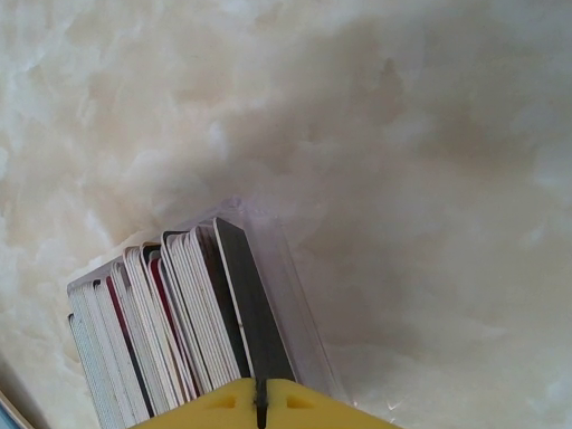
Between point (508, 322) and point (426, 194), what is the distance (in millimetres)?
51

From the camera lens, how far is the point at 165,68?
0.666 feet

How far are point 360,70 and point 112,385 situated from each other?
0.474 feet

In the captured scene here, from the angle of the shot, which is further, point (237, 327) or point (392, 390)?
point (392, 390)

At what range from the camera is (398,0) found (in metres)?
0.16

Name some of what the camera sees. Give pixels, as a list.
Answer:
- dark outermost card [251, 311]

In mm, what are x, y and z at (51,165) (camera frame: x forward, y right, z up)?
(237, -130, 27)

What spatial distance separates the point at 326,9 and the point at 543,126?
87 millimetres

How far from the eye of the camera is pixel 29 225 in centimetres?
24.7

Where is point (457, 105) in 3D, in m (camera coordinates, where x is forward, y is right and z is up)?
(0.154, 0.058, 0.037)

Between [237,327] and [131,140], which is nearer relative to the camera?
[237,327]

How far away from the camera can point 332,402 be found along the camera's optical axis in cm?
7.7

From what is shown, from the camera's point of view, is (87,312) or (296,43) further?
(296,43)

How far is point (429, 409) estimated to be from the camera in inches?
6.31

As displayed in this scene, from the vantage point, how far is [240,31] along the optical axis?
0.613 ft

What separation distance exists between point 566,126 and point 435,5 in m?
0.06

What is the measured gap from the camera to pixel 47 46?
9.25 inches

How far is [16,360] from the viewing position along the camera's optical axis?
0.26 meters
